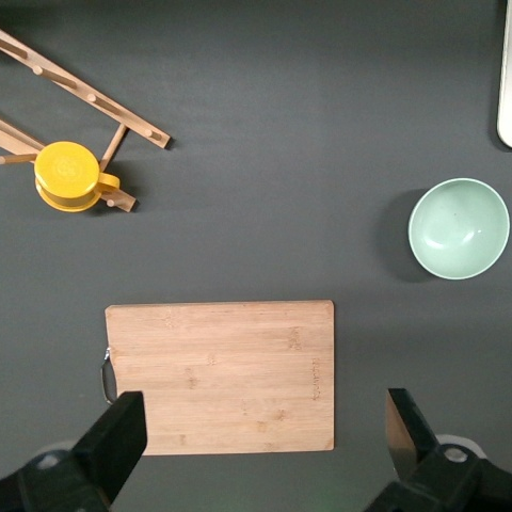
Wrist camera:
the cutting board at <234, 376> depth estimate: 614mm
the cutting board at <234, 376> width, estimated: 323mm
